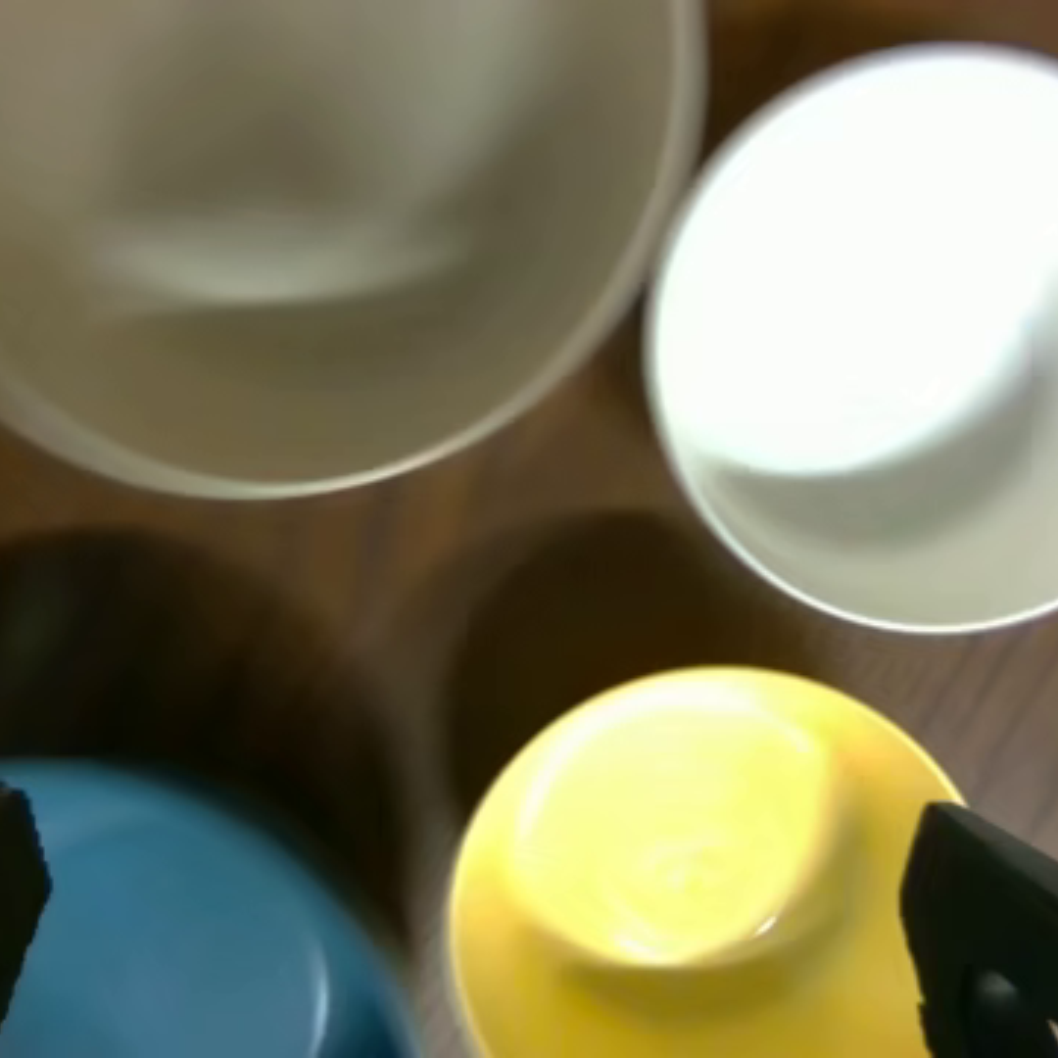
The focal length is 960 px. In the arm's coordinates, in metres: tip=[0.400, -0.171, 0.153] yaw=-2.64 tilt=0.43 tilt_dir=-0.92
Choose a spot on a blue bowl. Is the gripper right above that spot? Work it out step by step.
Blue bowl: pixel (142, 912)
Where the gripper would land: (502, 654)
Offset right in the image ~ -0.099 m
Offset up in the image ~ -0.074 m
Image right, in the arm's axes = (cos(yaw), sin(yaw)) = (cos(-2.64), sin(-2.64)) = (-0.877, -0.481)
Image up, in the arm's axes = (-sin(yaw), cos(yaw)) = (0.481, -0.877)
Move = offset right * image right + offset up * image up = -0.099 * (-0.877, -0.481) + (-0.074) * (0.481, -0.877) = (0.051, 0.113) m
New position = tip + move = (0.400, -0.171) + (0.051, 0.113) = (0.451, -0.058) m
Length of the move = sqrt(0.051**2 + 0.113**2) = 0.124 m
Lined up (within 0.02 m)? 0.124 >= 0.02, so no
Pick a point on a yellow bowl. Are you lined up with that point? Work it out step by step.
Yellow bowl: pixel (686, 839)
Where the gripper would land: (502, 654)
Offset right in the image ~ 0.049 m
Offset up in the image ~ -0.048 m
Image right, in the arm's axes = (cos(yaw), sin(yaw)) = (cos(-2.64), sin(-2.64)) = (-0.877, -0.481)
Image up, in the arm's axes = (-sin(yaw), cos(yaw)) = (0.481, -0.877)
Move = offset right * image right + offset up * image up = 0.049 * (-0.877, -0.481) + (-0.048) * (0.481, -0.877) = (-0.066, 0.019) m
New position = tip + move = (0.400, -0.171) + (-0.066, 0.019) = (0.334, -0.152) m
Length of the move = sqrt((-0.066)**2 + 0.019**2) = 0.069 m
Lined up (within 0.02 m)? 0.069 >= 0.02, so no
